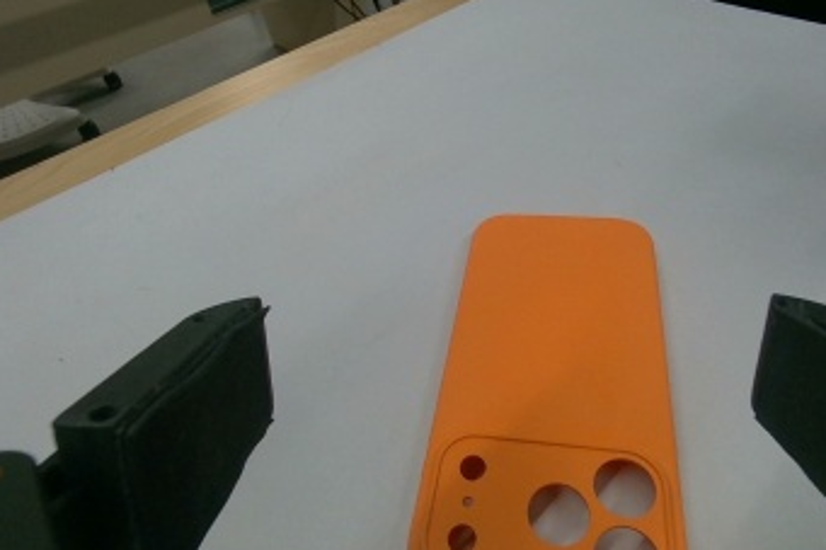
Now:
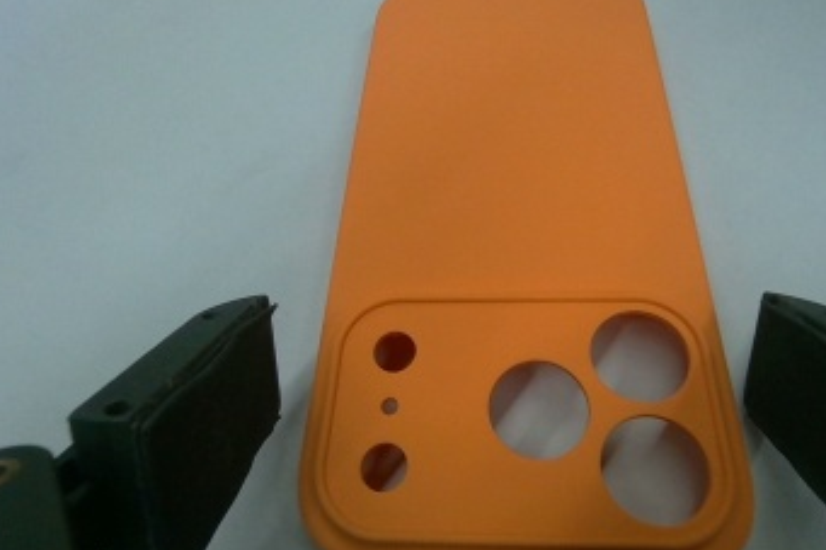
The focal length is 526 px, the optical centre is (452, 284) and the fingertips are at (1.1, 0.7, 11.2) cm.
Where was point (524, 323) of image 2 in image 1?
[554, 458]
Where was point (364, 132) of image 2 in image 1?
[461, 317]
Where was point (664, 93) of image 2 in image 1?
[660, 307]
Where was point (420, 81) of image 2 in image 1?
[500, 282]
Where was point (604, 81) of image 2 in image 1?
[620, 292]
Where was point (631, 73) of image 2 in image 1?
[638, 289]
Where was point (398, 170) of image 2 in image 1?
[482, 346]
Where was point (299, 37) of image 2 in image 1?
[419, 240]
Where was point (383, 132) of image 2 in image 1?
[474, 318]
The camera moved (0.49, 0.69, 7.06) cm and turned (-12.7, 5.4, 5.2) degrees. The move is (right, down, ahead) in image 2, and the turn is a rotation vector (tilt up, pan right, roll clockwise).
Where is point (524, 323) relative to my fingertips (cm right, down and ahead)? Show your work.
Same point in image 1: (554, 458)
Lens distortion: small, but there's too little parallax to triangulate reliably
Estimated depth: about 10.0 cm
Right of the camera = (x - centre x) * depth / focal length = (524 - 452) * 10.0 / 526 = 1.4 cm
Down from the camera = (y - centre y) * depth / focal length = (323 - 284) * 10.0 / 526 = 0.7 cm
From the fingertips = (right, down, depth) - fingertips = (1.4, 0.7, 10.0) - (1.1, 0.7, 11.2) = (0.3, 0.0, -1.2) cm
Between the fingers? yes
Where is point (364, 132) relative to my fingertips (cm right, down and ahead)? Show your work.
Same point in image 1: (461, 317)
Lens distortion: small
With the camera's turn undone = (461, 317) rotated by (12.7, -5.4, -5.2) degrees = (409, 201)
Parallax in y = 201 - 132 = 69 px
Pixels from centre = 201 - 284 = -83 px
Depth = (focal length * move down - pixels from centre * move ahead) / parallax = (526 * 0.69 - (-83) * 7.06) / 69 = (362.94 - (-585.98)) / 69 = 948.92 / 69 = 13.8 cm
Right of the camera = (x - centre x) * depth / focal length = (364 - 452) * 13.8 / 526 = -2.3 cm
Down from the camera = (y - centre y) * depth / focal length = (132 - 284) * 13.8 / 526 = -4.0 cm
From the fingertips = (right, down, depth) - fingertips = (-2.3, -4.0, 13.8) - (1.1, 0.7, 11.2) = (-3.4, -4.7, 2.6) cm
Between the fingers? no
